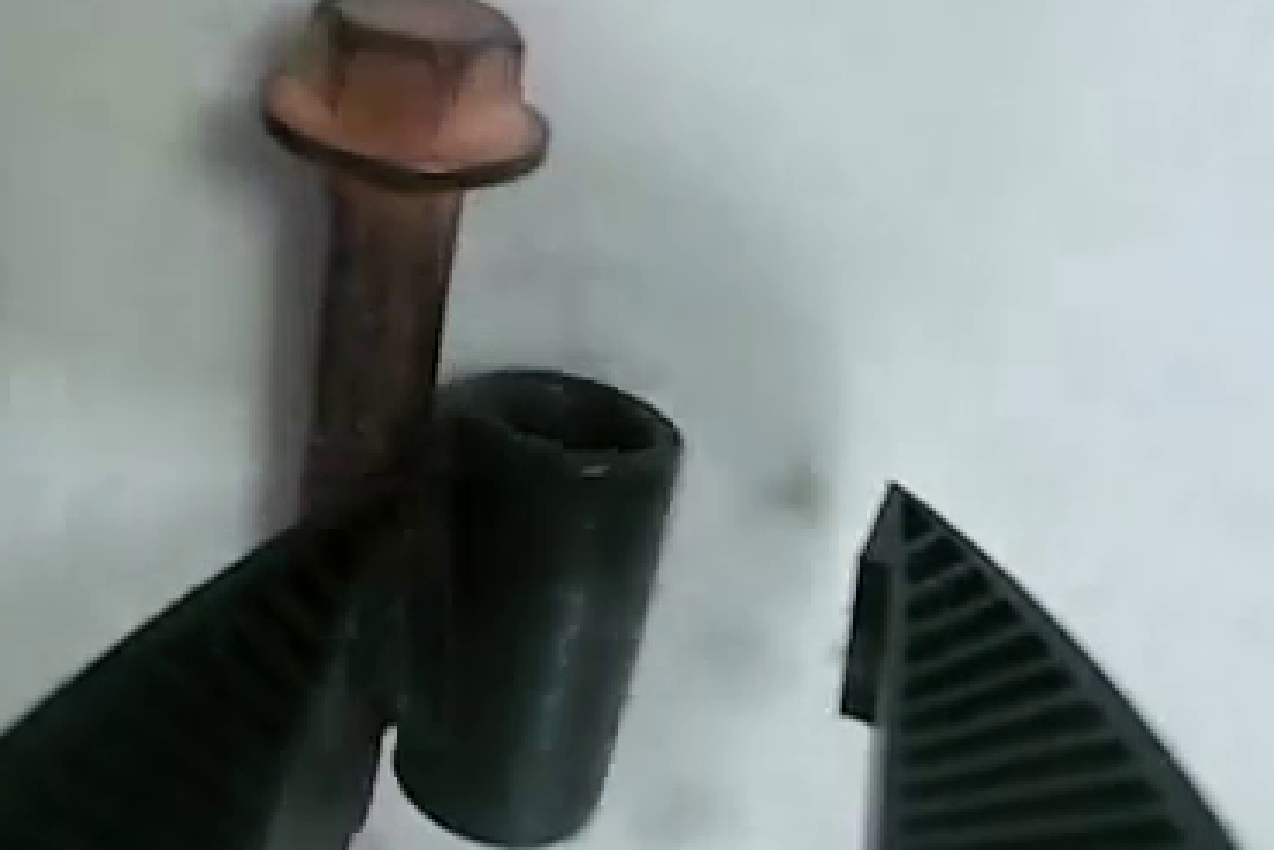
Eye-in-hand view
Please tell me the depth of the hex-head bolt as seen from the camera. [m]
0.121
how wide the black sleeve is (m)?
0.019
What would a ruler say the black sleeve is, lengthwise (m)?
0.042
